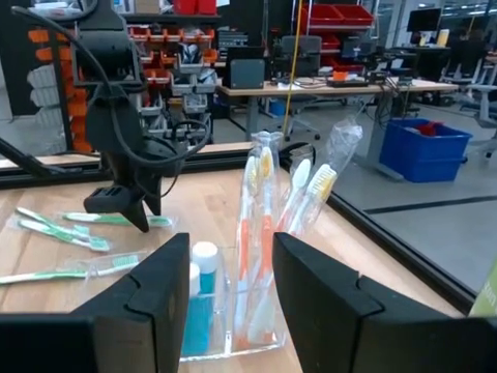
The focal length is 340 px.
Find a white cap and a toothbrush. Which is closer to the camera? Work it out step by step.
White cap: at (204, 249), depth ≈ 30.7 cm
Toothbrush: at (119, 263), depth ≈ 42.4 cm
Depths: 30.7 < 42.4
Closer: white cap
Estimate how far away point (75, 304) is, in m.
0.373
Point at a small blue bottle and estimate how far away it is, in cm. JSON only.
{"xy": [198, 331], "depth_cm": 29.8}
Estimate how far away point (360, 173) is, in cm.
297.0
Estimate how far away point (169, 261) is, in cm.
8.2
